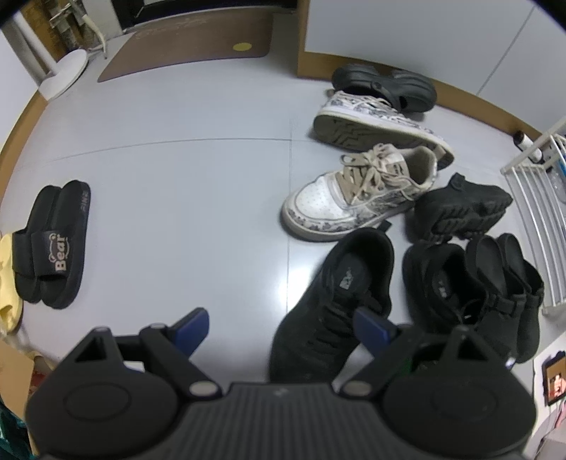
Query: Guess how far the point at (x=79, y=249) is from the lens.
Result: ~396 mm
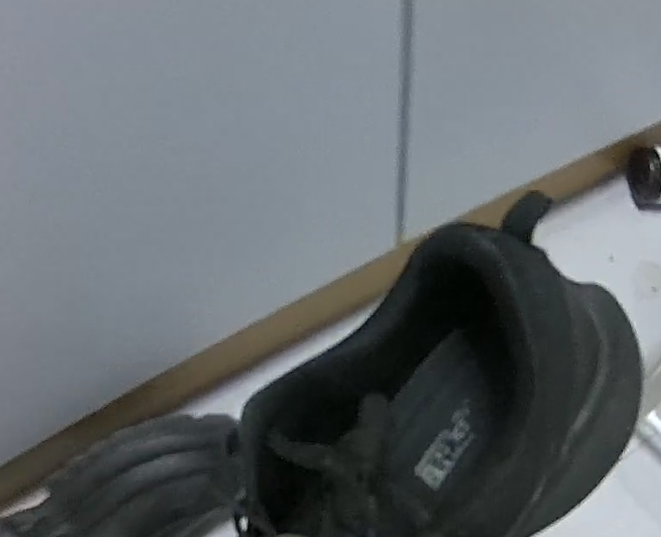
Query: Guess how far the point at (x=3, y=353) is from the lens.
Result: ~315 mm
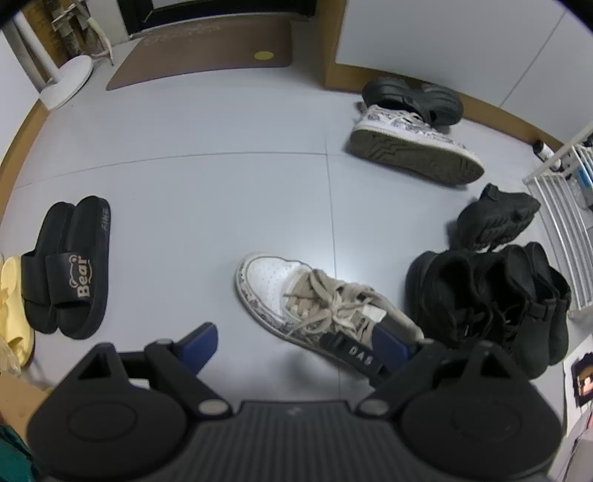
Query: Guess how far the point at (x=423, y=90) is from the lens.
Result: ~485 mm
